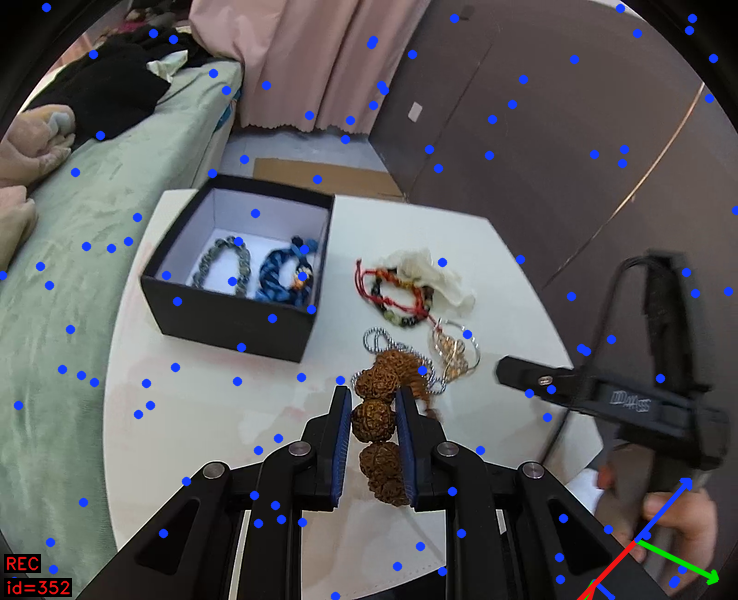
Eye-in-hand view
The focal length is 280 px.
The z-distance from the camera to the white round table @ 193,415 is fourteen centimetres.
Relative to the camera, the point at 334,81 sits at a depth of one hundred five centimetres.
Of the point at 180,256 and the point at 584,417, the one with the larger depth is the point at 584,417.
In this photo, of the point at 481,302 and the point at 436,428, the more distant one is the point at 481,302.
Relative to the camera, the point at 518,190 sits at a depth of sixty-seven centimetres.
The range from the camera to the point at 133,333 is fifteen centimetres.
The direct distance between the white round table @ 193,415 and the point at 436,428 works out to fourteen centimetres.
